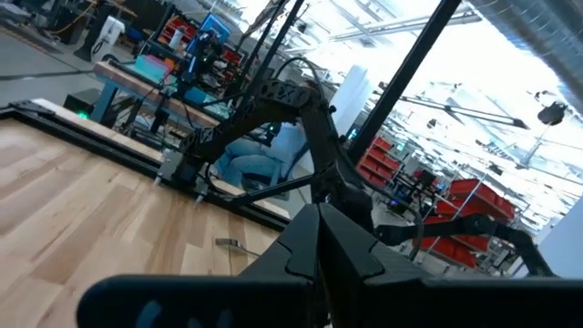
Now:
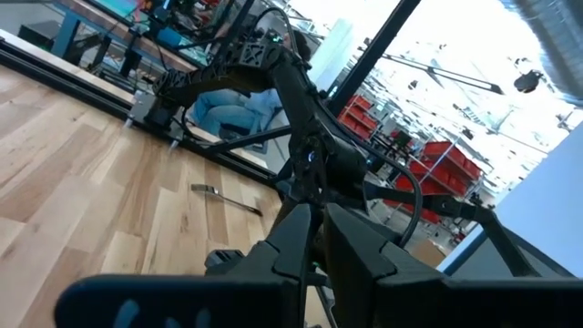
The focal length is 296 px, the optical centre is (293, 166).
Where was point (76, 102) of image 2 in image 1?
[112, 164]
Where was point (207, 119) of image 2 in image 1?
[229, 170]
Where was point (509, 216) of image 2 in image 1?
[555, 257]
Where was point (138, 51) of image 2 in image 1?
[166, 110]
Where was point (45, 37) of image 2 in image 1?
[86, 103]
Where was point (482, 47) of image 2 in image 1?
[498, 84]
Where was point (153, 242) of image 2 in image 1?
hidden
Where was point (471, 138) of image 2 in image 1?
[500, 173]
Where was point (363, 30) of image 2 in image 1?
[378, 74]
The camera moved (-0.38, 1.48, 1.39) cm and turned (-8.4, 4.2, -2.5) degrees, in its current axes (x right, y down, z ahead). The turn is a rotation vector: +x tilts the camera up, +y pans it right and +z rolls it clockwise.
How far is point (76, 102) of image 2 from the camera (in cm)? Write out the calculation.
In image 1: (112, 164)
Lens distortion: small
Corrected for the turn = (112, 164) rotated by (8.4, -4.2, 2.5) degrees = (79, 110)
Shift in y = 110 - 102 = 8 px, too small to triangulate
Depth ≈ 60.6 cm
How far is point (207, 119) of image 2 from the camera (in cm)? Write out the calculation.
In image 1: (229, 170)
Lens distortion: small
Corrected for the turn = (229, 170) rotated by (8.4, -4.2, 2.5) degrees = (206, 123)
Shift in y = 123 - 119 = 4 px, too small to triangulate
Depth ≈ 221.8 cm
